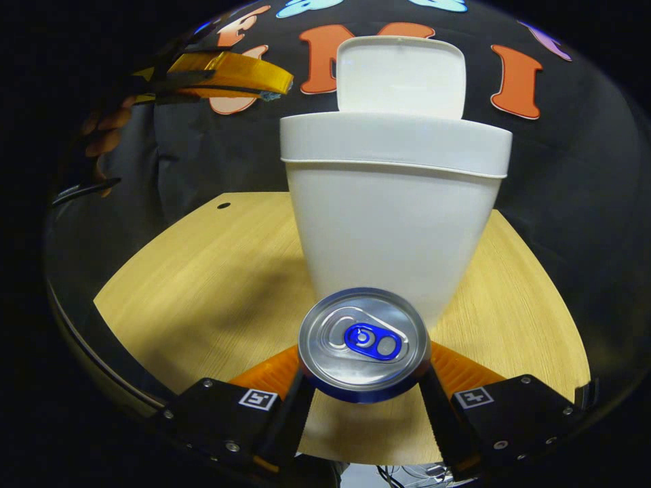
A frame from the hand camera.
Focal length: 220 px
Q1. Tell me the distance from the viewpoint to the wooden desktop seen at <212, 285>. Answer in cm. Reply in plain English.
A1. The wooden desktop seen at <212, 285> is at a depth of 40.3 cm.

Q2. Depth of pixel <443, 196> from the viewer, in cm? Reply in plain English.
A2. From the viewpoint of this photo, pixel <443, 196> is 14.4 cm away.

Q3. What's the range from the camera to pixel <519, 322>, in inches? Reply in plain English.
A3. From the lens, pixel <519, 322> is about 8.9 in away.

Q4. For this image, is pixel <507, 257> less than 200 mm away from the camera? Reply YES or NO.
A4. NO

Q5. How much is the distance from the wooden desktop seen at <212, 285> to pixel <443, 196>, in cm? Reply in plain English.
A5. As the crow flies, the wooden desktop seen at <212, 285> to pixel <443, 196> is 43.8 cm.

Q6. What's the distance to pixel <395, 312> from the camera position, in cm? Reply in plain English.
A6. Along the camera's viewing axis, pixel <395, 312> is 9.6 cm out.

